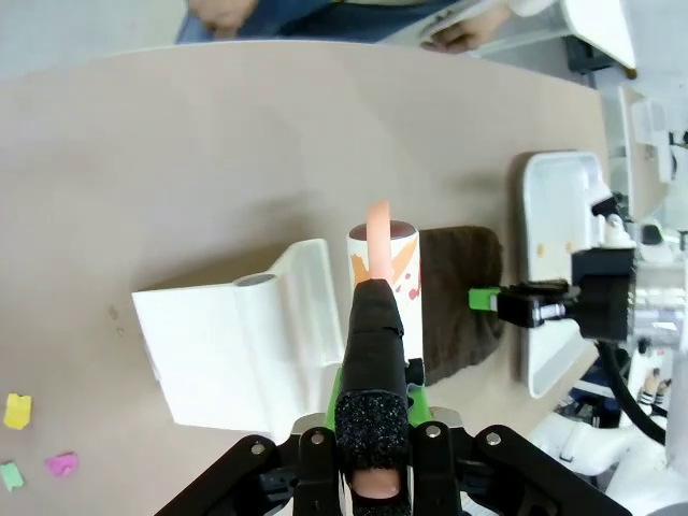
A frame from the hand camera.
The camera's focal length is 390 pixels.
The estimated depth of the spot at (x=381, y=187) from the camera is 0.34 m.
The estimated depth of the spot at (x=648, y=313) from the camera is 0.27 m.
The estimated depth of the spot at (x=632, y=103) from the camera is 1.41 m.
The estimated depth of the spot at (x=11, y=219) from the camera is 0.18 m.
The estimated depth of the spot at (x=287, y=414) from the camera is 0.21 m.
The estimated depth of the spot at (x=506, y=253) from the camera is 0.47 m.
